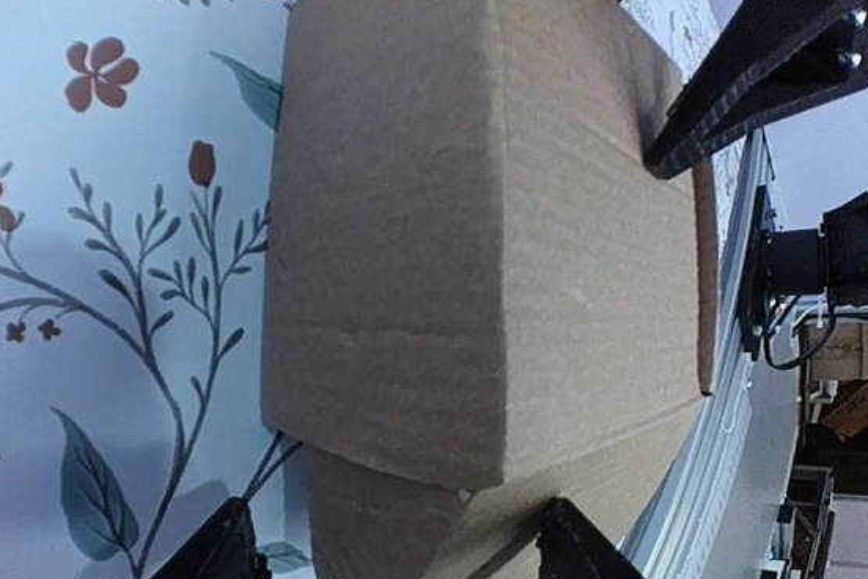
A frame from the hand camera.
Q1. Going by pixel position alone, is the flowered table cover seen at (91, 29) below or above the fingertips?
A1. above

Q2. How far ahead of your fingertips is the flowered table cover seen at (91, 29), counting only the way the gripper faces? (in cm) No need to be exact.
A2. 4

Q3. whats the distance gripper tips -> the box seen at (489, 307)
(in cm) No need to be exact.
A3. 5

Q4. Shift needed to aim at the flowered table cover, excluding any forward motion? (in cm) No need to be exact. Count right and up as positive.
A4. [-6, +9]

